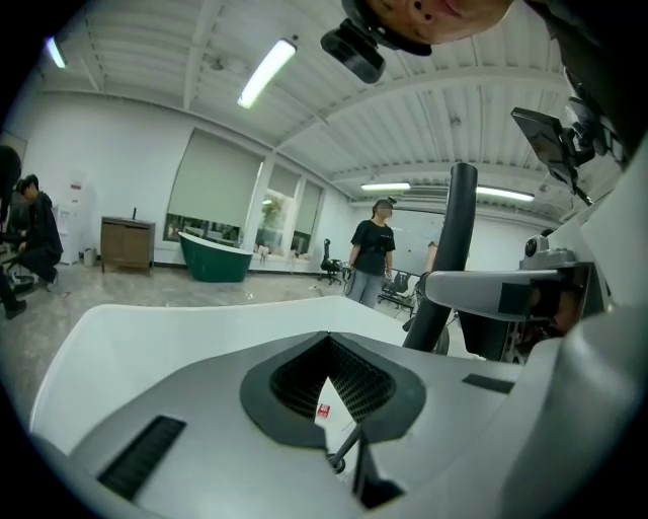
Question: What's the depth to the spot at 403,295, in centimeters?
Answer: Estimated at 330 cm.

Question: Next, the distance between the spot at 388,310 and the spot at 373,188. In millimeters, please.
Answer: The distance is about 2681 mm.

